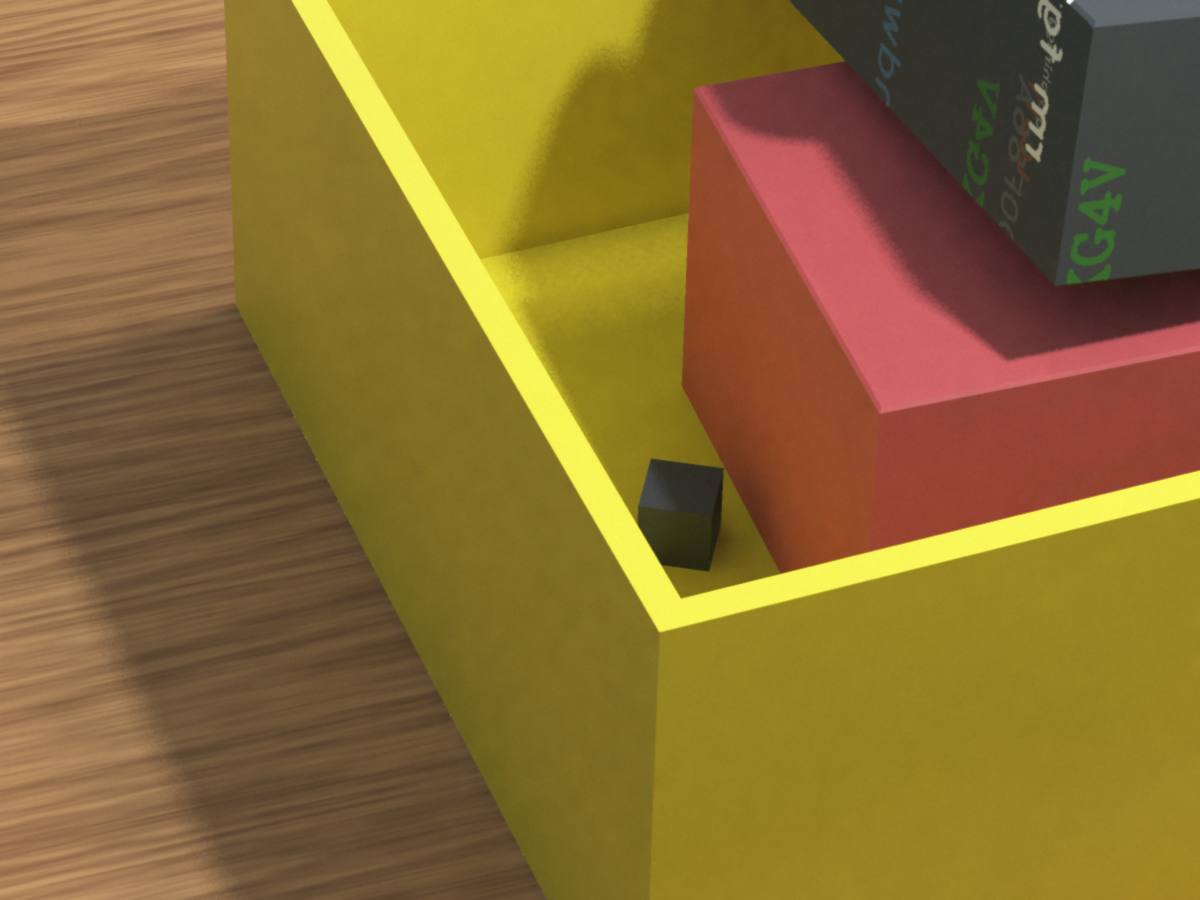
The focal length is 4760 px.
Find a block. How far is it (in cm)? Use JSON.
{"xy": [681, 512], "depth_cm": 103.7}
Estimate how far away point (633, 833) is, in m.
0.904
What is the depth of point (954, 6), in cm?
97.8
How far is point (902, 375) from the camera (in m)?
0.965
